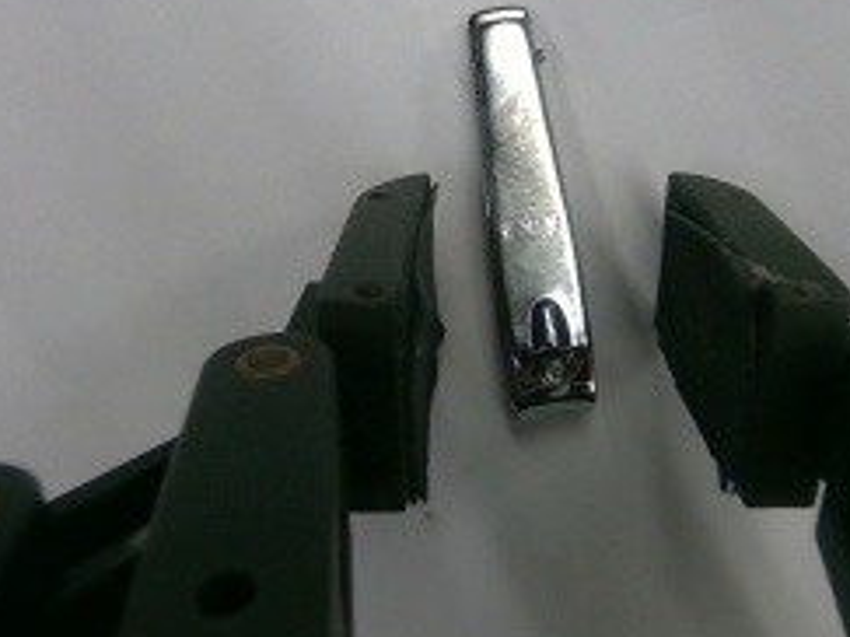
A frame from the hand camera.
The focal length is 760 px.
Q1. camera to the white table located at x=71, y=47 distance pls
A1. about 112 millimeters

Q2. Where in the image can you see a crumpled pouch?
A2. I can't see the crumpled pouch here.

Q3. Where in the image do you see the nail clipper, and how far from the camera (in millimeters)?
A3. x=533, y=211, 107 millimeters

